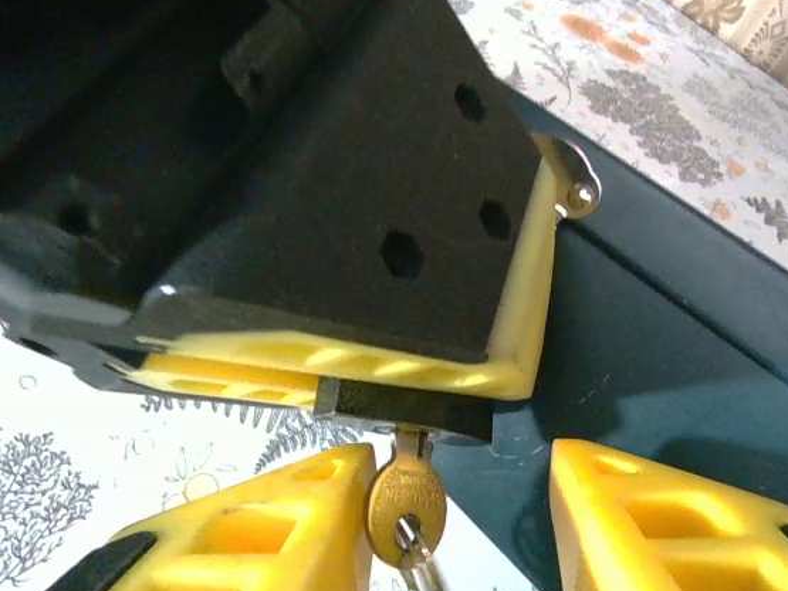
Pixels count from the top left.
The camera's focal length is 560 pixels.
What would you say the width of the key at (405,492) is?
1.2 centimeters
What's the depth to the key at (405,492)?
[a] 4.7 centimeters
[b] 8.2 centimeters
[b]
